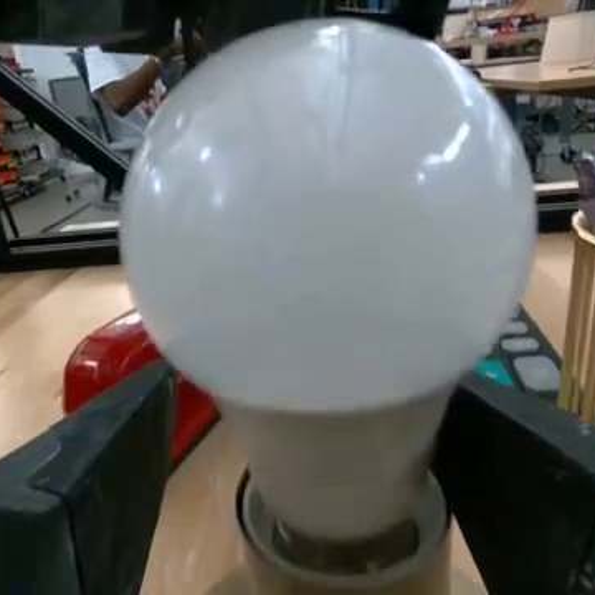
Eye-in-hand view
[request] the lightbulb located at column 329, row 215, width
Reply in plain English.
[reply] About 4.8 centimeters.
